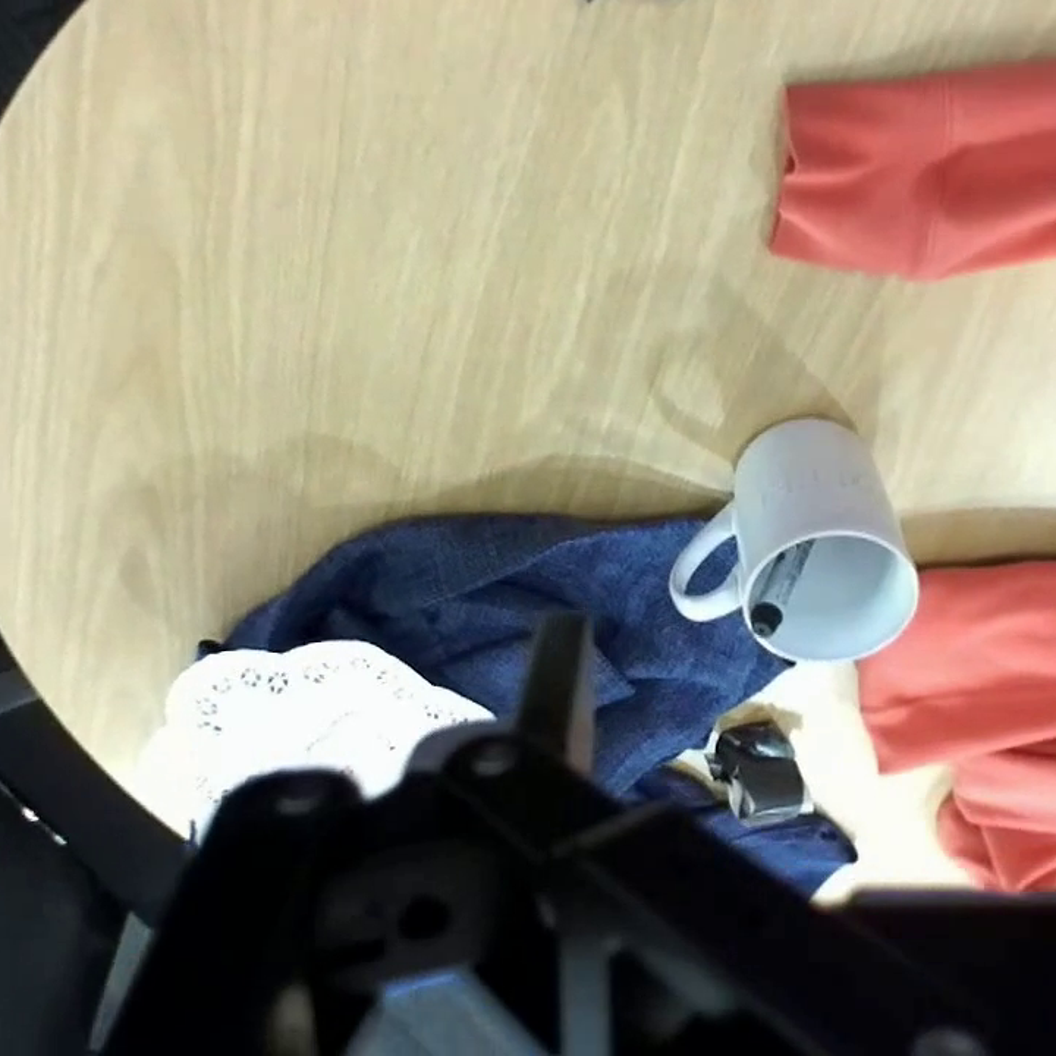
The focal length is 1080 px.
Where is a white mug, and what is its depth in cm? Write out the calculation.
Position in the image: (820, 588)
Opposite edges: (731, 500), (913, 614)
Size in pixels = sqrt((913 - 731)^2 + (614 - 500)^2) = 215 px
Physical size ≈ 11.4 cm
Depth = focal length * physical size / size in pixels = 1080 * 11.4 / 215 = 57.3 cm
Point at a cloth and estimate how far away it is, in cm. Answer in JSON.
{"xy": [970, 170], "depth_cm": 52.4}
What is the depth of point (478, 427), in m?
0.623
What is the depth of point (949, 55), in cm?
51.0
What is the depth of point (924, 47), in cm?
50.8
